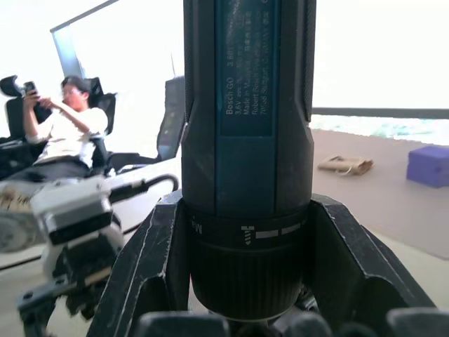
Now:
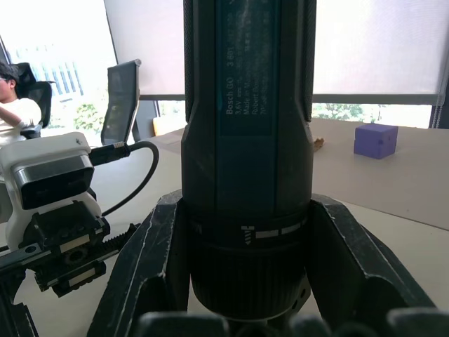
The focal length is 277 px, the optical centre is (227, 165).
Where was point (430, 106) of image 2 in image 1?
out of view
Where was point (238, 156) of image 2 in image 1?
moved
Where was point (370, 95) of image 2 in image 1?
[435, 110]
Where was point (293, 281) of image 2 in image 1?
on the gripper
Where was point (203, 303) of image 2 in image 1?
on the gripper
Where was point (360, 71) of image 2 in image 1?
[424, 83]
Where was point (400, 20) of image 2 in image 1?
out of view
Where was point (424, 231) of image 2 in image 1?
out of view
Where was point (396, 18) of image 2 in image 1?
out of view
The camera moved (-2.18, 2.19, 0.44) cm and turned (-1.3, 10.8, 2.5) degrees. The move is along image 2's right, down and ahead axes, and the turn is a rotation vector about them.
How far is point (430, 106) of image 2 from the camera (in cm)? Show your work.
In image 1: out of view, so can't triangulate
Depth ~ 76.7 cm
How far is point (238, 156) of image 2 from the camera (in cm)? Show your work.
In image 1: it moved, so can't triangulate
Depth ~ 6.9 cm
